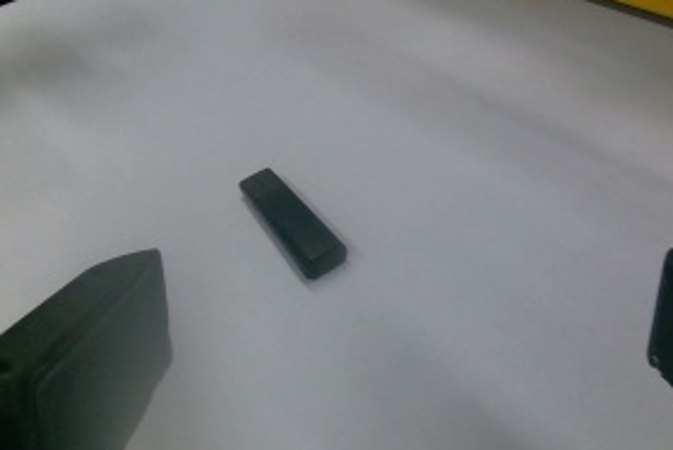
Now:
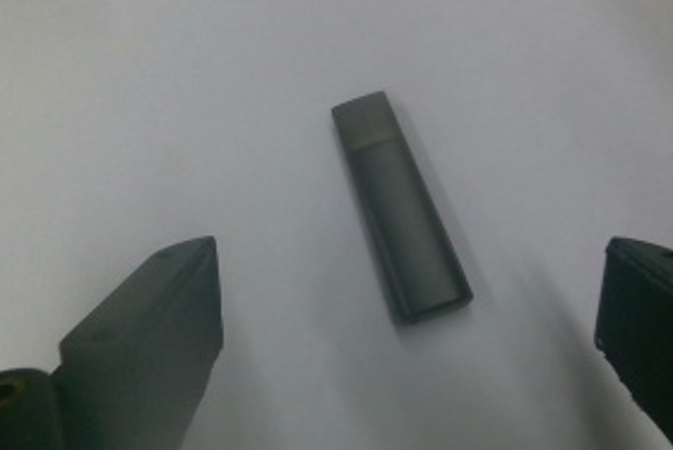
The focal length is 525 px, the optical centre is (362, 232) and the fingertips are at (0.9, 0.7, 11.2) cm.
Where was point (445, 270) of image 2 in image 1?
[324, 236]
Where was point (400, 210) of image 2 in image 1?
[290, 217]
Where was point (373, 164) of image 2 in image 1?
[270, 201]
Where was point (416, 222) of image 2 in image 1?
[302, 219]
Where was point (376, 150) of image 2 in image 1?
[269, 193]
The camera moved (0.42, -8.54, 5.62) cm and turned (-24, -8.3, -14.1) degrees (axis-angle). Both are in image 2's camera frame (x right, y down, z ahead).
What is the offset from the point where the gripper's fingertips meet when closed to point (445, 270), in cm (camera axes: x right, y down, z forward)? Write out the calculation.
In image 1: (324, 236)
Lens distortion: small
With the camera's turn undone = (324, 236) rotated by (24, 8.3, 14.1) degrees = (430, 4)
Shift in y = 4 - 270 = -266 px
Pixels from centre = 4 - 232 = -228 px
Depth = (focal length × move down - pixels from centre × move ahead) / shift = (525 × (-8.54) - (-228) × 5.62) / (-266) = (-4483.5 - (-1281.36)) / (-266) = -3202.14 / (-266) = 12.0 cm
Right of the camera = (x - centre x) × depth / focal length = (445 - 362) × 12.0 / 525 = 1.9 cm
Down from the camera = (y - centre y) × depth / focal length = (270 - 232) × 12.0 / 525 = 0.9 cm
Offset = (right, down, depth) - fingertips = (1.9, 0.9, 12.0) - (0.9, 0.7, 11.2) = (1.0, 0.2, 0.8) cm
Is that point where the fingertips would close? maybe
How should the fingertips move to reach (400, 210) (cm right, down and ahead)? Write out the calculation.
In image 1: (290, 217)
Lens distortion: small
With the camera's turn undone = (290, 217) rotated by (24, 8.3, 14.1) degrees = (399, -27)
Shift in y = -27 - 210 = -237 px
Pixels from centre = -27 - 232 = -259 px
Depth = (focal length × move down - pixels from centre × move ahead) / shift = (525 × (-8.54) - (-259) × 5.62) / (-237) = (-4483.5 - (-1455.58)) / (-237) = -3027.92 / (-237) = 12.8 cm
Right of the camera = (x - centre x) × depth / focal length = (400 - 362) × 12.8 / 525 = 0.9 cm
Down from the camera = (y - centre y) × depth / focal length = (210 - 232) × 12.8 / 525 = -0.5 cm
Offset = (right, down, depth) - fingertips = (0.9, -0.5, 12.8) - (0.9, 0.7, 11.2) = (0.0, -1.2, 1.6) cm
Is that point where the fingertips would close? no
